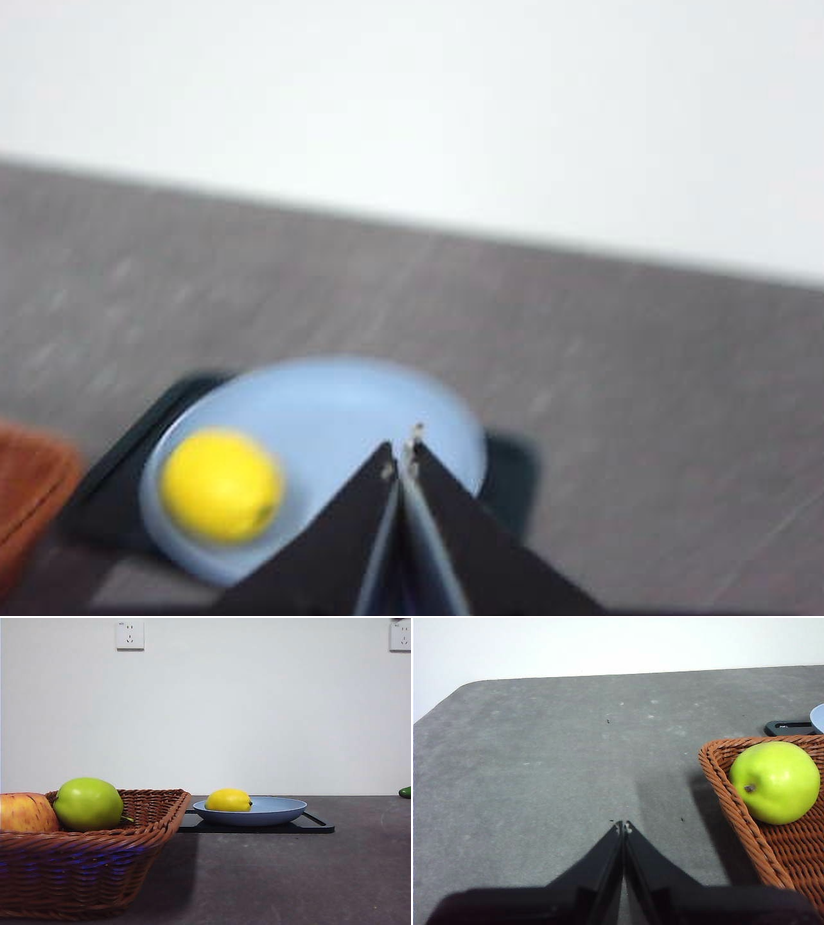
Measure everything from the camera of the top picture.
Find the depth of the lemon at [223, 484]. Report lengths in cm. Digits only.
40.5
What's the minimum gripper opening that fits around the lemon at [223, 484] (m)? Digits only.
0.068
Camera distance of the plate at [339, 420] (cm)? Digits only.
52.0
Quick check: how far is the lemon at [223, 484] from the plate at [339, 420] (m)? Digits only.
0.127
